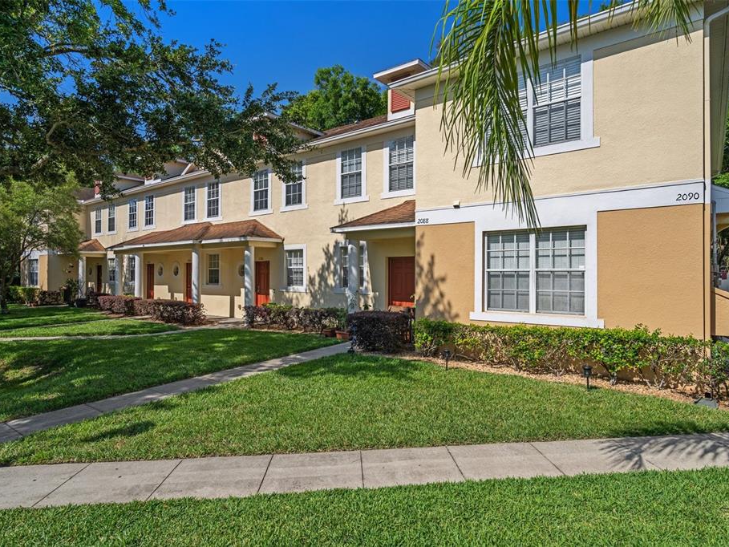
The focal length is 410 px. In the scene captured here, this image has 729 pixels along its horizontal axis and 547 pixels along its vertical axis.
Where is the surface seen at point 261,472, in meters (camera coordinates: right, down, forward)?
(-1.08, 2.10, 4.34)

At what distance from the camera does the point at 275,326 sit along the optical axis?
603 inches

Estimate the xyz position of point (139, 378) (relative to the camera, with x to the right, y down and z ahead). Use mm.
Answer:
(-4431, 2059, 8121)

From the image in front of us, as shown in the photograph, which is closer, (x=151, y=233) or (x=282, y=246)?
(x=282, y=246)

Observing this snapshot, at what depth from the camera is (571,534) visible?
315 centimetres

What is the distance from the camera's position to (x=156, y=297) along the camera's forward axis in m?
23.2

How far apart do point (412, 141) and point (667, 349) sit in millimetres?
8873

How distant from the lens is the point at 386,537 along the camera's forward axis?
3.16 m

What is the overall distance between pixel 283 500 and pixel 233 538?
611 millimetres

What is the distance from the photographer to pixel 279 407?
6.33 meters

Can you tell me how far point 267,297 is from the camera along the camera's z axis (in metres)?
17.6

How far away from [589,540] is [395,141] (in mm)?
12019

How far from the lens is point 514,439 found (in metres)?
5.05

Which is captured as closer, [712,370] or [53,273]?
[712,370]

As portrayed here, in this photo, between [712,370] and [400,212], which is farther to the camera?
[400,212]

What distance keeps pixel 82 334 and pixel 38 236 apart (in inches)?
413

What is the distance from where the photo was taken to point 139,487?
406cm

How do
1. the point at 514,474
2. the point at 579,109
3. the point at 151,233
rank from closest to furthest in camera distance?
the point at 514,474, the point at 579,109, the point at 151,233

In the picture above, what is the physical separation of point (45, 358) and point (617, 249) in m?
13.4

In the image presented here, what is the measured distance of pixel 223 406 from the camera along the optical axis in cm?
642

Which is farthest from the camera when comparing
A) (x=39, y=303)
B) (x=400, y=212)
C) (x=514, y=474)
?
(x=39, y=303)

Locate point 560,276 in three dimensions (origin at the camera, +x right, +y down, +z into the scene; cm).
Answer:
(401, 6, 835)

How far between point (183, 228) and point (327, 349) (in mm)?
13121
